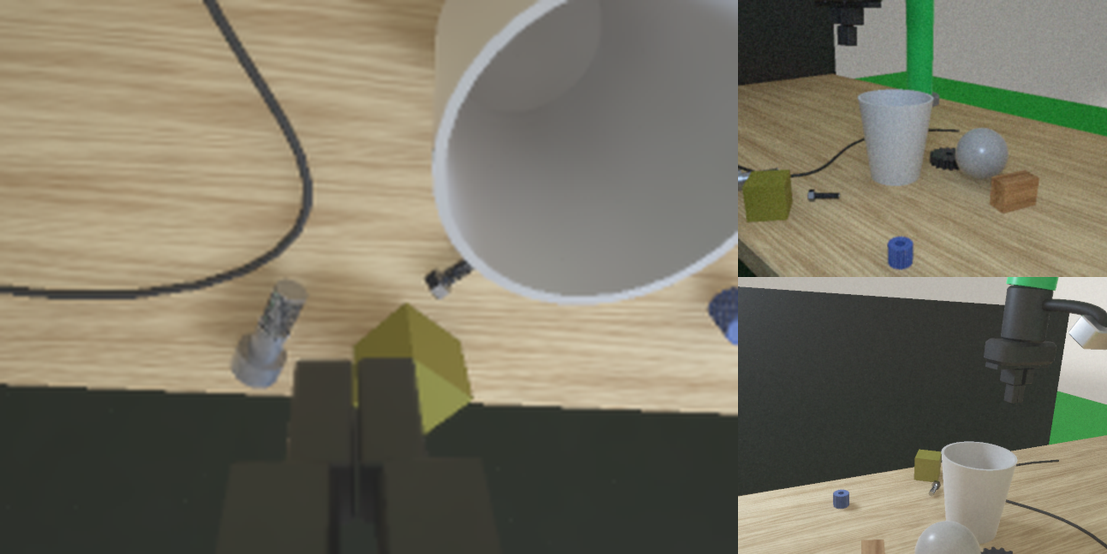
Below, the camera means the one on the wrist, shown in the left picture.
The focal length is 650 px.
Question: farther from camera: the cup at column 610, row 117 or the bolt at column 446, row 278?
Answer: bolt

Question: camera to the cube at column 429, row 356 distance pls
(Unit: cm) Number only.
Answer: 29.9

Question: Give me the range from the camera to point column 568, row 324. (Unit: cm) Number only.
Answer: 32.9

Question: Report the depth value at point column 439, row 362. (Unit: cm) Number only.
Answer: 30.1

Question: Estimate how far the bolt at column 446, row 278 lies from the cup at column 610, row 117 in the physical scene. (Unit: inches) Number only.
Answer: 4.1

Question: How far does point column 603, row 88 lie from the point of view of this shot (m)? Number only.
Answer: 0.233

